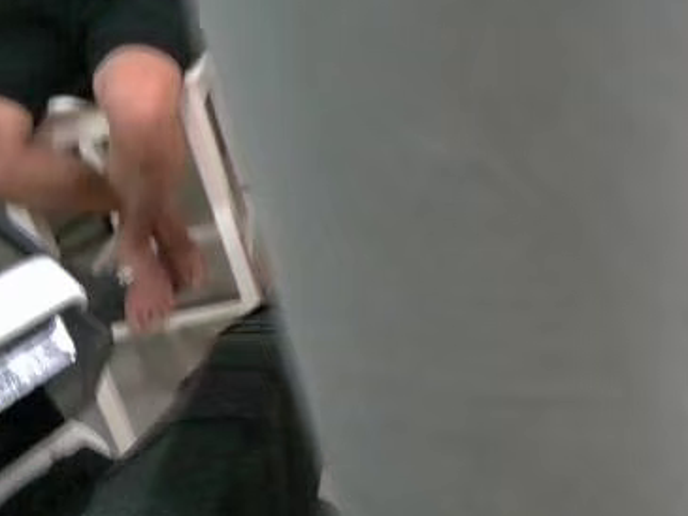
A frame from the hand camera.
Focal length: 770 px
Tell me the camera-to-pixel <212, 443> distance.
Close to 70 mm.
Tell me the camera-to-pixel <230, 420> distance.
Close to 72 mm.
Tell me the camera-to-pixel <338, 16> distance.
Close to 41 mm.
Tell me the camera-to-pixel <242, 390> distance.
Close to 74 mm.
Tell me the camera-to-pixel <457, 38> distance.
Close to 39 mm.
